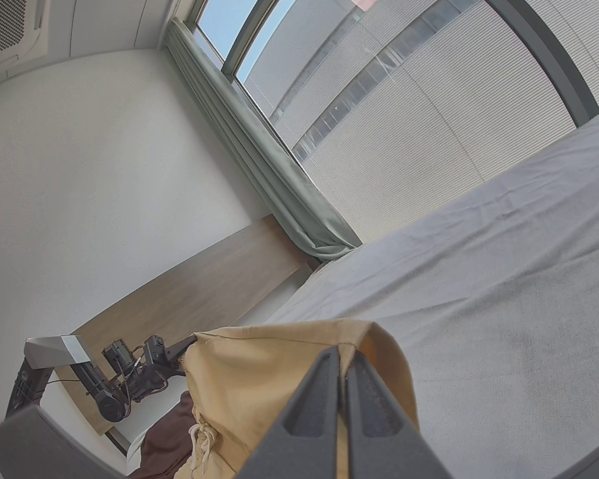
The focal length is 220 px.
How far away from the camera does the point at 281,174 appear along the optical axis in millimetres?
1313

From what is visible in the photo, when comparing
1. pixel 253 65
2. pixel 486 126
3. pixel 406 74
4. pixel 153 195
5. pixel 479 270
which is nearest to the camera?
pixel 479 270

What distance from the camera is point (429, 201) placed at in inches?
38.97

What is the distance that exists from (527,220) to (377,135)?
35.47 inches

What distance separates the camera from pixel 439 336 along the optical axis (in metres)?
0.258

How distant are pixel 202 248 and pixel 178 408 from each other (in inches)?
33.41

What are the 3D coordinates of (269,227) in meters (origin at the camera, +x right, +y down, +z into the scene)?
(-0.194, -0.076, 1.433)

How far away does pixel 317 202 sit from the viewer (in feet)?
4.245

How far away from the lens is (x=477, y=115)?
69.1 centimetres

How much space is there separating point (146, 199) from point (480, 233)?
1.506 metres

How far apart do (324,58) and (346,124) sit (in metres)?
0.414

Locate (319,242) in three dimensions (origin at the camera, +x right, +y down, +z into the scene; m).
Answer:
(0.118, 0.018, 1.356)

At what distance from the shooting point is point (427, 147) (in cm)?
89.7

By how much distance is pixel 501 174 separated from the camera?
23.44 inches

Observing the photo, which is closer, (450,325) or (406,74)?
(450,325)

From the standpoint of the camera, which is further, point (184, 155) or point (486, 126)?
point (184, 155)

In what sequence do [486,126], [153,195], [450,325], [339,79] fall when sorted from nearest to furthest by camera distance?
[450,325]
[486,126]
[339,79]
[153,195]

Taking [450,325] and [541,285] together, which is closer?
[541,285]

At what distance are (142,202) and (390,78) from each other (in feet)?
4.774

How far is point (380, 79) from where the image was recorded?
0.902 metres

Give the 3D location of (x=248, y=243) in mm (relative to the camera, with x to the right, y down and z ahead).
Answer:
(-302, 25, 1315)

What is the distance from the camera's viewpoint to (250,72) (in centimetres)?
139.3

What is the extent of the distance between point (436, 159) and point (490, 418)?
3.491ft
